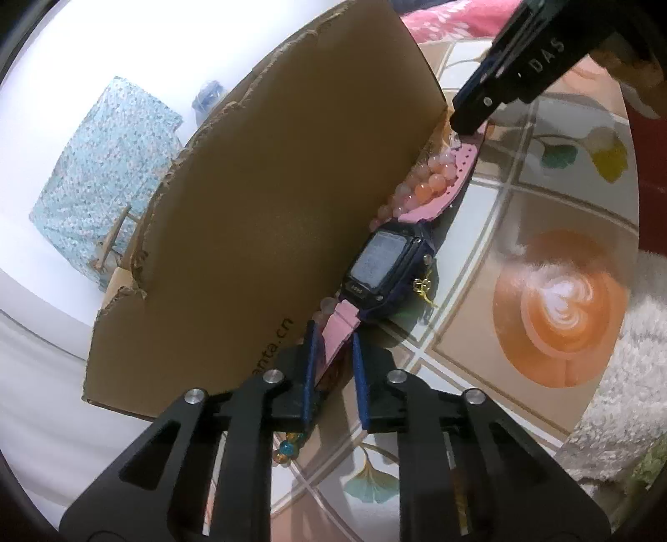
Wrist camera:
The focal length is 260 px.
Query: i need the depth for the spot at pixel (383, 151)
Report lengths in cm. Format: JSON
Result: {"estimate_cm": 13.6}
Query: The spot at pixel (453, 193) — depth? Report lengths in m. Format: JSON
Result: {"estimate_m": 0.119}
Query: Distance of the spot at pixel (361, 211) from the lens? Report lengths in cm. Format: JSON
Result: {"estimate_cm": 14.3}
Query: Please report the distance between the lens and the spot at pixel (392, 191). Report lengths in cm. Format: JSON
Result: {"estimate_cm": 15.1}
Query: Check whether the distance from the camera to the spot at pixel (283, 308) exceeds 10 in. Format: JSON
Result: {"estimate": false}
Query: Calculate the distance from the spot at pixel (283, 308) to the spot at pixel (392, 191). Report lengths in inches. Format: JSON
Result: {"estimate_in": 3.7}
